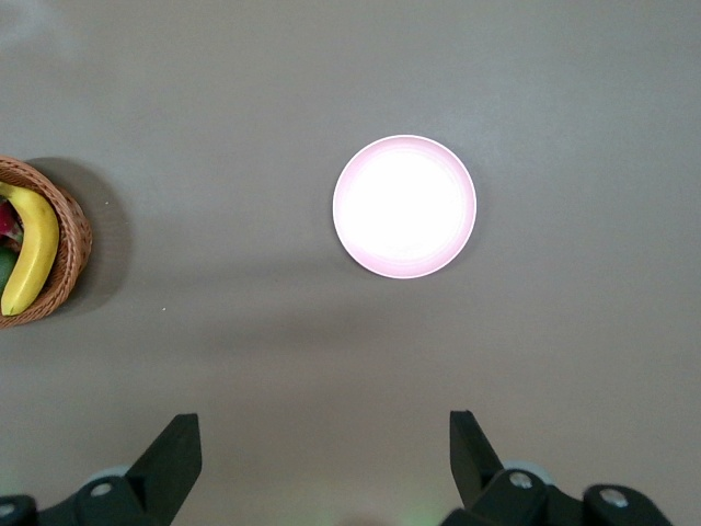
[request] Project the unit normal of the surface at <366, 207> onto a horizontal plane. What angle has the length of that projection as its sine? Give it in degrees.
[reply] 2
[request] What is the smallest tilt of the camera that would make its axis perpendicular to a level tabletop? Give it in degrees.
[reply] 11
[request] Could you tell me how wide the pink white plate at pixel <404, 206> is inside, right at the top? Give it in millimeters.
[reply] 178
